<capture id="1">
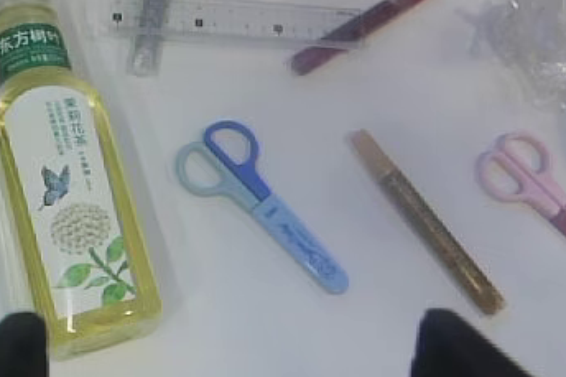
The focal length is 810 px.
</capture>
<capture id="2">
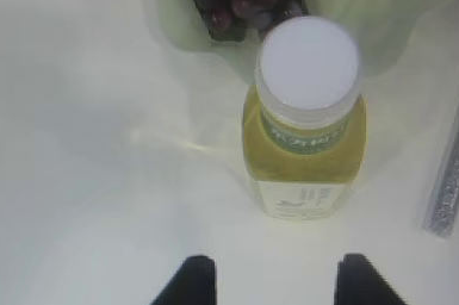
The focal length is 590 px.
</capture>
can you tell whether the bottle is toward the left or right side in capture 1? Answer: left
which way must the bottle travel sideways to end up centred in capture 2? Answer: left
